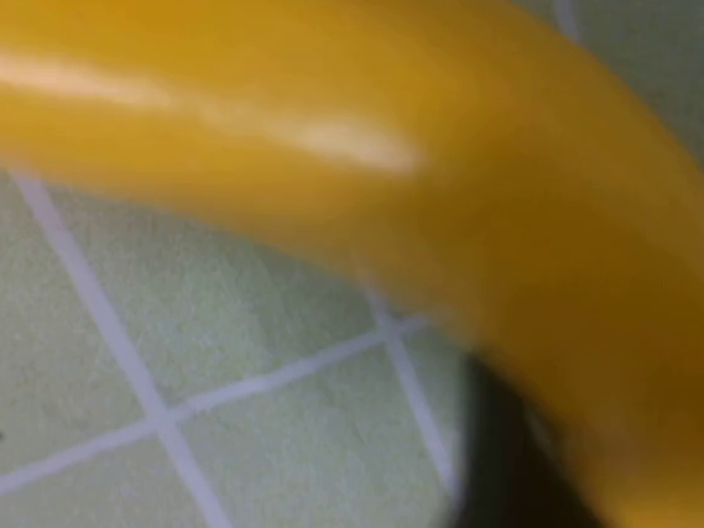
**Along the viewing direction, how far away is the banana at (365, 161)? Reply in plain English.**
The banana at (365, 161) is at a depth of 7.9 cm.

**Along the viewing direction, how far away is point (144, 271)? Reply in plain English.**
Point (144, 271) is at a depth of 11.3 cm.

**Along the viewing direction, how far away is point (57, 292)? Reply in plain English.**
Point (57, 292) is at a depth of 11.3 cm.

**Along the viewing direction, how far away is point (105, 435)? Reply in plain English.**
Point (105, 435) is at a depth of 12.2 cm.

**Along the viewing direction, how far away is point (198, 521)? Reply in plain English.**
Point (198, 521) is at a depth of 12.8 cm.

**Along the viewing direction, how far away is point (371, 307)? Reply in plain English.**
Point (371, 307) is at a depth of 11.8 cm.

